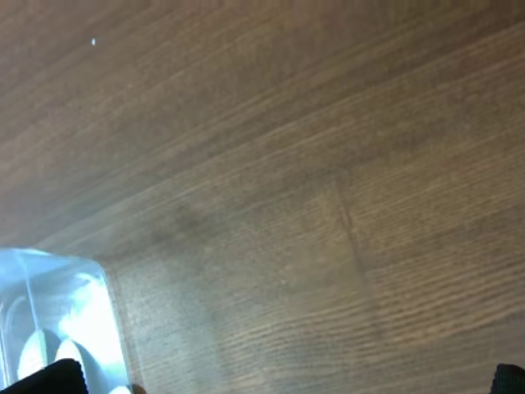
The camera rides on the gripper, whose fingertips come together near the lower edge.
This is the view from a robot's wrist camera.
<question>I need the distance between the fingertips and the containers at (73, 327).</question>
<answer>About 25.1cm.</answer>
